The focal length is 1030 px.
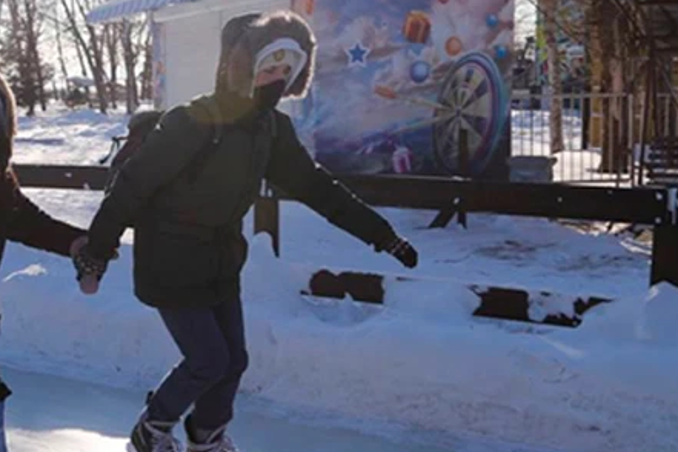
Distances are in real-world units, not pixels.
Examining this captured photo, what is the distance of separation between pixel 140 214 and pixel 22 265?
3381 mm

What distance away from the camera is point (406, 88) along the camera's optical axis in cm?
1134

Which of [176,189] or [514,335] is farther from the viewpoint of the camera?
[514,335]

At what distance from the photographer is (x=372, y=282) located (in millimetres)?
4955

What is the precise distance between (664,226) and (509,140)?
7.52 m

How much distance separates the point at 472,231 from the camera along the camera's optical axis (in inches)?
406

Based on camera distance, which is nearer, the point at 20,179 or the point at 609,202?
the point at 609,202

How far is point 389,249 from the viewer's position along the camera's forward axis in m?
3.46

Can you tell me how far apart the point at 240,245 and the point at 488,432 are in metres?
1.47

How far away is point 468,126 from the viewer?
11602mm

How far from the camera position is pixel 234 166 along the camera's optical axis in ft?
10.4

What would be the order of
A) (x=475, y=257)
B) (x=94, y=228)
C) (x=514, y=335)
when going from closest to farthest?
(x=94, y=228) → (x=514, y=335) → (x=475, y=257)

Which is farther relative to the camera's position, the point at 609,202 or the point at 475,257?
the point at 475,257

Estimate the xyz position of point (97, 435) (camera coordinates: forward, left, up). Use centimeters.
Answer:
(410, 98, -86)

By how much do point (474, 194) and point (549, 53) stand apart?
13116 millimetres

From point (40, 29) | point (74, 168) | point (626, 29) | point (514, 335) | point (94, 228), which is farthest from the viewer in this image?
point (40, 29)

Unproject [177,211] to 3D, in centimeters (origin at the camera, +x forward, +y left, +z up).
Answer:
(314, 50, 5)

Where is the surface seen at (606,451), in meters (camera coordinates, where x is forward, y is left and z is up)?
(4.00, -1.02, -0.86)

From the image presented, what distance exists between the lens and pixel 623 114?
13.1 metres

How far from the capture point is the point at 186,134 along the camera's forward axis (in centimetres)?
307

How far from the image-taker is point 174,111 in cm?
306

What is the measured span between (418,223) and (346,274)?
5.68 metres

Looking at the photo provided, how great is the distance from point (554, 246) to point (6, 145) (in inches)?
286
